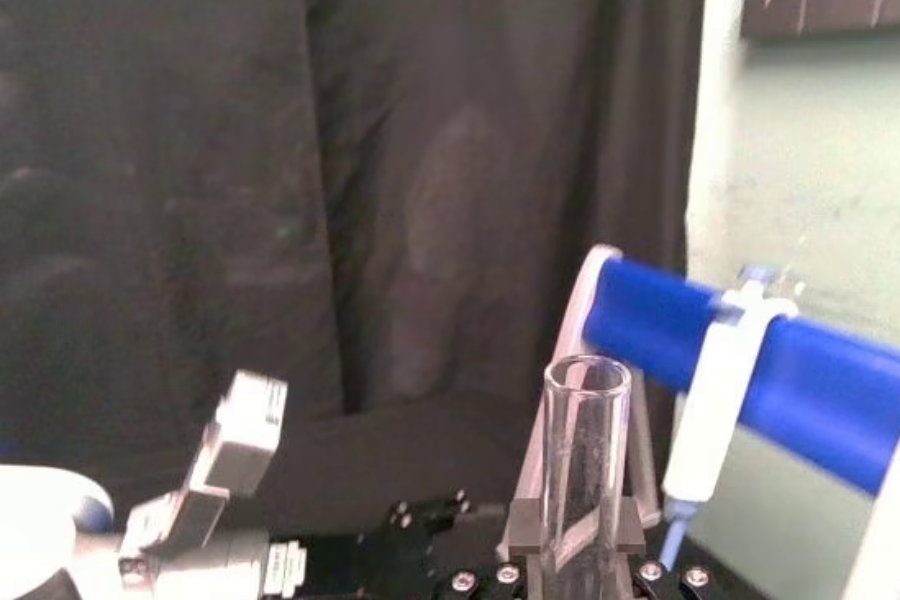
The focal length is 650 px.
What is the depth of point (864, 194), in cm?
71.7
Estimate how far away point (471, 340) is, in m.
0.87
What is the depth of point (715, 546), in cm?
101.3
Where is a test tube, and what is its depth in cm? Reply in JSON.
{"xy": [595, 405], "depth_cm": 12.9}
